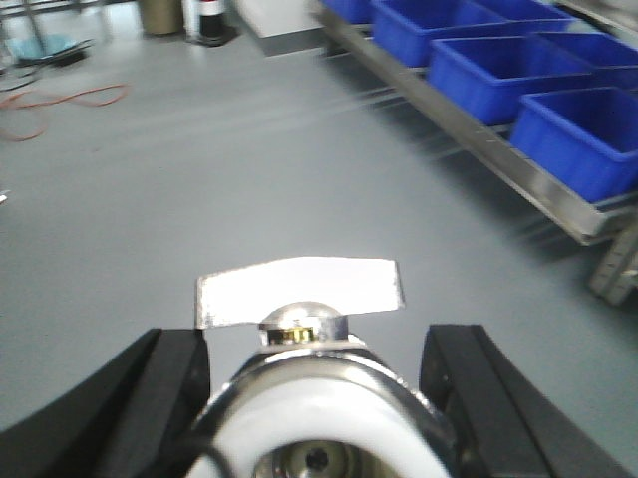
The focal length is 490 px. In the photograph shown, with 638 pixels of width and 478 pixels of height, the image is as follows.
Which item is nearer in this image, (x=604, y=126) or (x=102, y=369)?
(x=102, y=369)

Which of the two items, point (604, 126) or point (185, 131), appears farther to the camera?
point (185, 131)

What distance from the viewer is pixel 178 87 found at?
239.0 centimetres

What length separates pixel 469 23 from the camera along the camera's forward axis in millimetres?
2092

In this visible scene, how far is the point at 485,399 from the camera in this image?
0.331 ft

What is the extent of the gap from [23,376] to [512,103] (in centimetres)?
165.1

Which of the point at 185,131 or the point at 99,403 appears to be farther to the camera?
the point at 185,131

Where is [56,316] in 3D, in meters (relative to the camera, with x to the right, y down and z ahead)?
(-0.730, 0.289, 1.449)

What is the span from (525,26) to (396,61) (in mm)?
543

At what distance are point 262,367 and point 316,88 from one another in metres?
2.410

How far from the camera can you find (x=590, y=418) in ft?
4.211

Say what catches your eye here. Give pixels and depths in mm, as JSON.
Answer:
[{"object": "valve", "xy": [321, 433], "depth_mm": 99}]

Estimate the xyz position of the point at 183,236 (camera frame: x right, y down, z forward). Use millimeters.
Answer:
(-423, 67, 1695)

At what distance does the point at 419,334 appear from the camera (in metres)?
1.437

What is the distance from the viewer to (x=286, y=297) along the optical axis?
0.280 meters

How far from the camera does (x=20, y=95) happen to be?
2290 mm

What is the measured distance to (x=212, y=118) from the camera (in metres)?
2.212

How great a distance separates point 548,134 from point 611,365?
2.213ft
